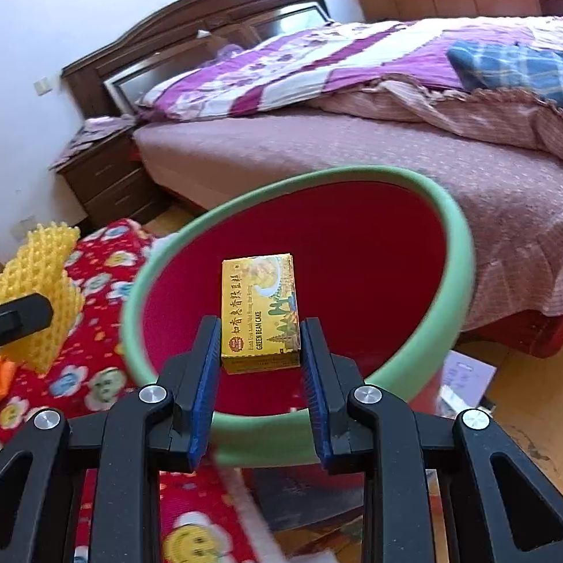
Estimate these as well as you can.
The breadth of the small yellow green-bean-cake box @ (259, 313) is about 1 inch.
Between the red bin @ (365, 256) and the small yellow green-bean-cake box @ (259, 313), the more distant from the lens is the red bin.
